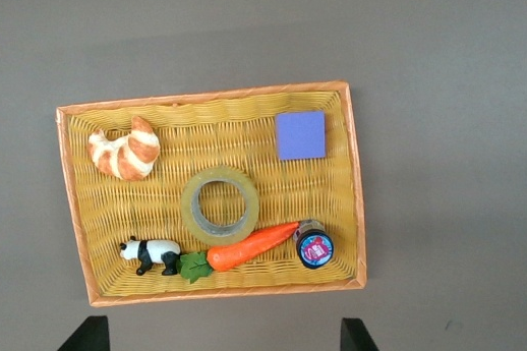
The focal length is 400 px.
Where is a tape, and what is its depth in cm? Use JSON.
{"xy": [209, 233], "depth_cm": 55.6}
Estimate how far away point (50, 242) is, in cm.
61.3
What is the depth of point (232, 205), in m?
0.59
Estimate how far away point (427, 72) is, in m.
0.57
